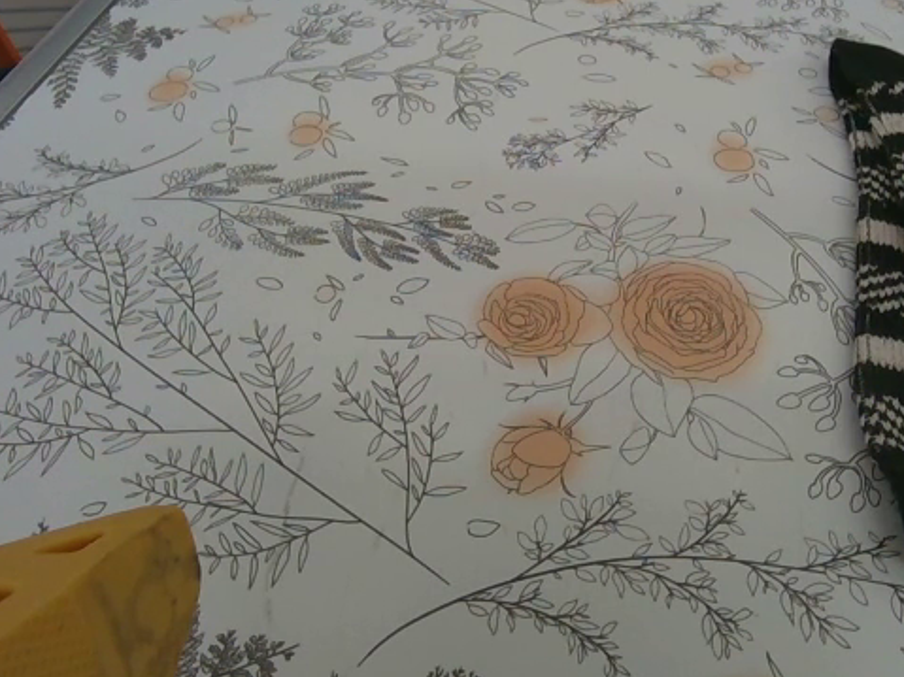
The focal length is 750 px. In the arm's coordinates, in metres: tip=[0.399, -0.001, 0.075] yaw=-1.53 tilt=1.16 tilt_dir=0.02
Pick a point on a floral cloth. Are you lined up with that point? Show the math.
Floral cloth: at (410, 249)
Where the gripper would land if lowered vertically: (546, 670)
Offset right in the image: about -0.039 m
Offset up in the image: about 0.110 m
Image right, in the arm's axes = (cos(yaw), sin(yaw)) = (cos(-1.53), sin(-1.53)) = (0.041, -0.999)
Image up, in the arm's axes = (-sin(yaw), cos(yaw)) = (0.999, 0.041)
Move = offset right * image right + offset up * image up = -0.039 * (0.041, -0.999) + 0.110 * (0.999, 0.041) = (0.108, 0.043) m
Target = tip + move = (0.399, -0.001) + (0.108, 0.043) = (0.507, 0.042) m
Distance to move = sqrt(0.108^2 + 0.043^2) = 0.116 m
Lined up (within 0.02 m)? 0.116 >= 0.02, so no
